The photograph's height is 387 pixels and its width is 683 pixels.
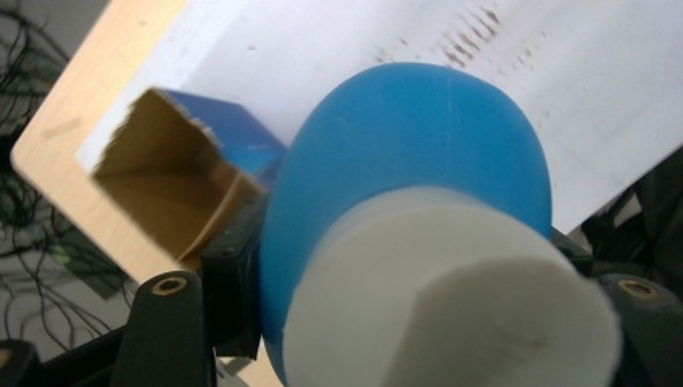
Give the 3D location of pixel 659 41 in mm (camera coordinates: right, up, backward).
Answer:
(324, 156, -355)

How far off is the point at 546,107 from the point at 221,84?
373mm

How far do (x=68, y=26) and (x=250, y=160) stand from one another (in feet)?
4.511

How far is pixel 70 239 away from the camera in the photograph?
1274 mm

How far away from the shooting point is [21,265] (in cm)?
133.1

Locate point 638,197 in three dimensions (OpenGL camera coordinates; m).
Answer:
(0.490, -0.006, -0.572)

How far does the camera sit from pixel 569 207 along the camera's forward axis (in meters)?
0.397

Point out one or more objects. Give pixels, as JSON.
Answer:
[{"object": "white cap", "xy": [450, 297]}]

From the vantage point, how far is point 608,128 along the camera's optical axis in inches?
14.81

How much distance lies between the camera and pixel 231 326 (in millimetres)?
85

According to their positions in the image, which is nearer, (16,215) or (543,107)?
(543,107)

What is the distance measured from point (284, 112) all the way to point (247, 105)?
47mm

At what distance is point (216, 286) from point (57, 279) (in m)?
1.661

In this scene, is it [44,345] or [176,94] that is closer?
[176,94]

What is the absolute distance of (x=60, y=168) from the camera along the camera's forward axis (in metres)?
0.490

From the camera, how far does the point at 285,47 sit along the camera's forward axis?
40.2 centimetres

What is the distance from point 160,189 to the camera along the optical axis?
0.344 m
